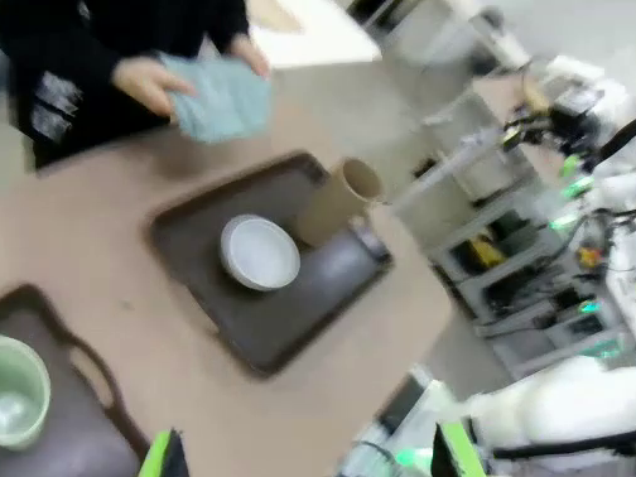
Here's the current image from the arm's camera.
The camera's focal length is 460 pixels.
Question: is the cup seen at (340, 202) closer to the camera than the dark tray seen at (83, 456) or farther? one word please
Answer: Farther.

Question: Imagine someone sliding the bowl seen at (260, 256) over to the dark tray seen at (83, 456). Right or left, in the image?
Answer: Left.

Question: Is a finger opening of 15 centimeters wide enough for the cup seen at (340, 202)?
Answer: Yes.

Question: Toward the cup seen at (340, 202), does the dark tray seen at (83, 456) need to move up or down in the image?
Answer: Up.

